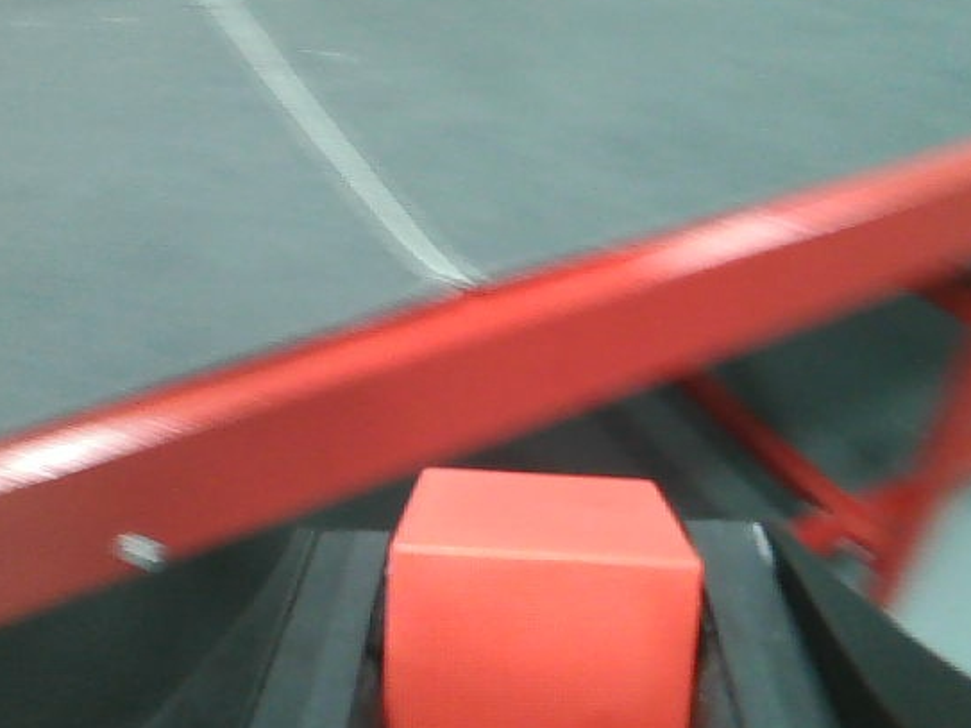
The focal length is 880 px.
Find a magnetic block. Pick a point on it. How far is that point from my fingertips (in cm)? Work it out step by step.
Where the fingertips would meet: pixel (524, 564), depth ≈ 12.0 cm
Magnetic block: pixel (544, 592), depth ≈ 9.2 cm
Ahead = object depth − fingertip depth = 9.2 − 12.0 = -2.8 cm
Right of the fingertips ≈ 0.2 cm
Down from the fingertips ≈ -0.4 cm
Straight-line distance = √(ahead² + right² + down²) = √((-2.8)² + 0.2² + (-0.4)²) = 2.8 cm
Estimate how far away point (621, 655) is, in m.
0.09
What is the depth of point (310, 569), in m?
0.10
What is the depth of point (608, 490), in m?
0.12
